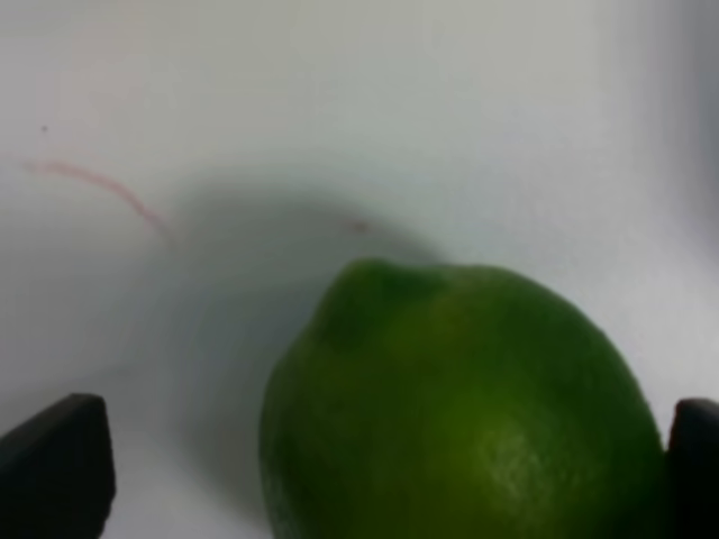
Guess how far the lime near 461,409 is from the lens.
9.0 centimetres
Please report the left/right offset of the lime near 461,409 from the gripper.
0.9 centimetres to the right
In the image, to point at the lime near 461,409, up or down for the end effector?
Up
